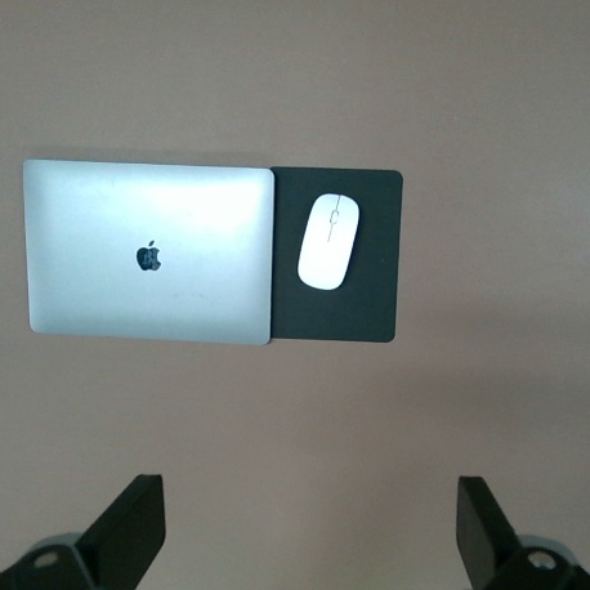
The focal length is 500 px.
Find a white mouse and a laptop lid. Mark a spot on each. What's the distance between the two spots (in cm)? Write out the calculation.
White mouse: pixel (335, 214), depth ~ 59.3 cm
Laptop lid: pixel (144, 250), depth ~ 60.3 cm
Offset across the image ~ 23.5 cm
Depth offset = 60.3 - 59.3 = 1.0 cm
Distance = sqrt(offset across the image**2 + depth offset**2) = sqrt(23.5**2 + 1.0**2) = 23.5 cm
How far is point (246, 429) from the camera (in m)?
0.642
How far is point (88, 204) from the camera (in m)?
0.598
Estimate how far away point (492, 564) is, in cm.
11.6
